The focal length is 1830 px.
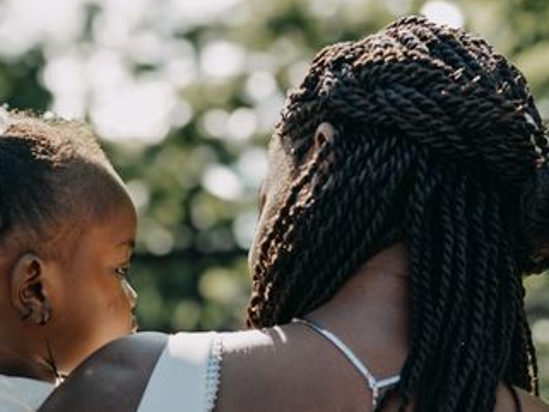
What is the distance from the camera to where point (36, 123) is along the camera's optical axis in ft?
8.29

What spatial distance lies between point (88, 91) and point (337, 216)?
3724 millimetres

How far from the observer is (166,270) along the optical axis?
572 cm

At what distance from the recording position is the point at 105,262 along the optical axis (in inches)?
98.7

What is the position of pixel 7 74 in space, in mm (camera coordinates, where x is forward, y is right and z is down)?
(5806, -850, -420)

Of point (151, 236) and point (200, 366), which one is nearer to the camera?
point (200, 366)

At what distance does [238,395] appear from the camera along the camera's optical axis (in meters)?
2.06

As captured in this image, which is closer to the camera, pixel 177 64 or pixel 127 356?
pixel 127 356

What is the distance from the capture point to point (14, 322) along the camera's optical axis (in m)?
2.46

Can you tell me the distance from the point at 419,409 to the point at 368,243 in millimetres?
212

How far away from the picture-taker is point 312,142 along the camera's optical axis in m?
2.27

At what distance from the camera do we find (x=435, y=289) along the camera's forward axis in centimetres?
217

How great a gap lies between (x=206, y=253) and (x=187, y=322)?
227mm

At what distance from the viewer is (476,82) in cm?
221

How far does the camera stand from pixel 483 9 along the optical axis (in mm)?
5523

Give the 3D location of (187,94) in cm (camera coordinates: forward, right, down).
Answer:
(585, -28, -36)

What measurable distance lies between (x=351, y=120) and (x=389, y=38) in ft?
0.45

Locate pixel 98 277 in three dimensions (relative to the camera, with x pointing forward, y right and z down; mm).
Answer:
(2494, -241, 98)

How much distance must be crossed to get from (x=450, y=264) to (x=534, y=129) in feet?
0.69

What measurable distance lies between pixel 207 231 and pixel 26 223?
335 cm

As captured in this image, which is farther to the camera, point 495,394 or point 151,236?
point 151,236
